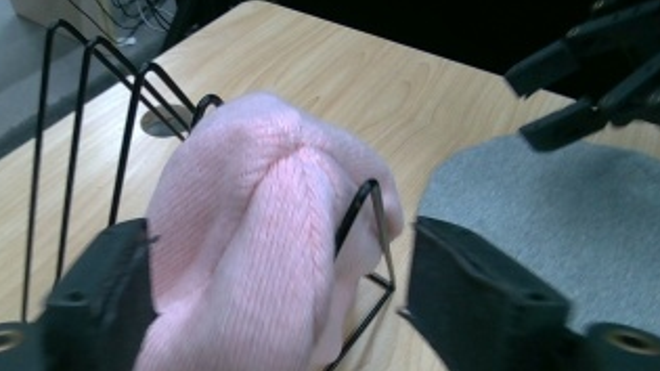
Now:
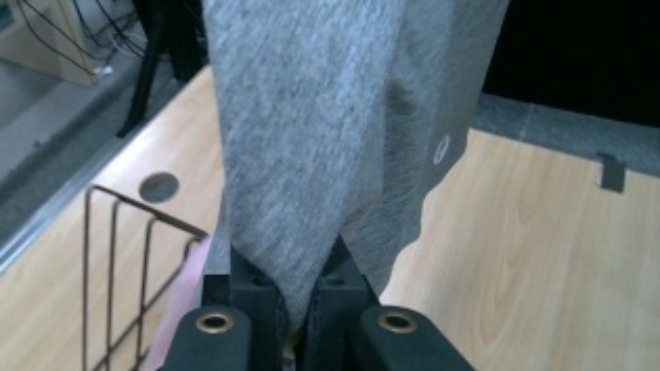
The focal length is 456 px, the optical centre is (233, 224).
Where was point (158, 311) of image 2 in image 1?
hidden
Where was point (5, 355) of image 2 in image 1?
out of view
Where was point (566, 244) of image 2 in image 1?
out of view
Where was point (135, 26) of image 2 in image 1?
[167, 0]
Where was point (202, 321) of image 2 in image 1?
on the gripper
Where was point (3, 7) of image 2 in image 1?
out of view
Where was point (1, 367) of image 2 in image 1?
out of view
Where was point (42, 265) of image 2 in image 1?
[1, 191]
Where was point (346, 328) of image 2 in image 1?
on the gripper
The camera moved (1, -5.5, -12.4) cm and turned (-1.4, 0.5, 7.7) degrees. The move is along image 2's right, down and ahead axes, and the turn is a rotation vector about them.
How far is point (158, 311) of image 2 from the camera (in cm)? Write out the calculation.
Match in image 1: hidden, so can't triangulate
Depth by eye ≈ 45.1 cm
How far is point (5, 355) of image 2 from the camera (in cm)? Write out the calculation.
Match in image 1: out of view, so can't triangulate
Depth by eye ≈ 44.1 cm
